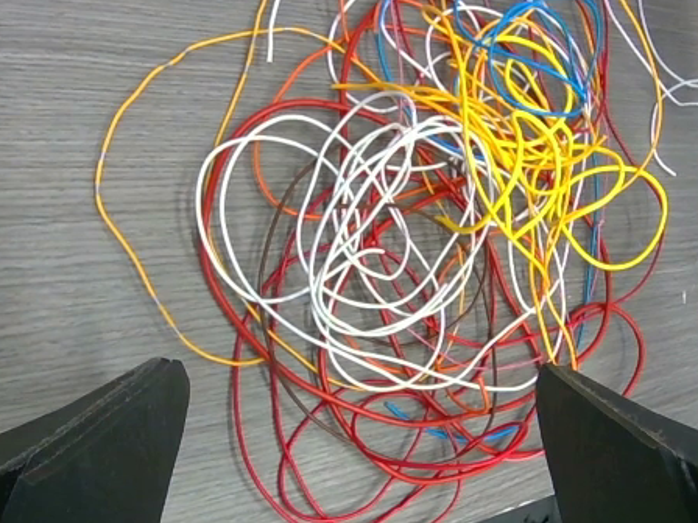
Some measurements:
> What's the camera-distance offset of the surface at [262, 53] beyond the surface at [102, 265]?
4.5 centimeters
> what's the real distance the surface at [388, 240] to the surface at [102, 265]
12.7 centimeters
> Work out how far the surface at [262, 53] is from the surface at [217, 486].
18.7 centimeters
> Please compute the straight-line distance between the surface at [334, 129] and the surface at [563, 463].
18.5 centimeters
